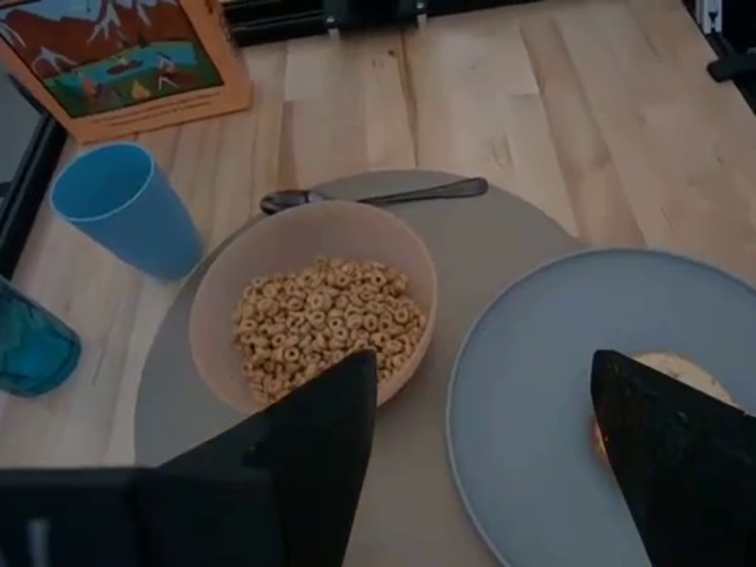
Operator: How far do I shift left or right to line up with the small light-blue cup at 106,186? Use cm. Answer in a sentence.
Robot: Lining my fingers up with the small light-blue cup at 106,186 takes a sideways move of 29.3 cm to the left.
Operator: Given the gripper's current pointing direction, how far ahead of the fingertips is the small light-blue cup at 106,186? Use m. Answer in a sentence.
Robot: The forward distance from the fingertips along the gripper's pointing direction to the small light-blue cup at 106,186 is 0.322 m.
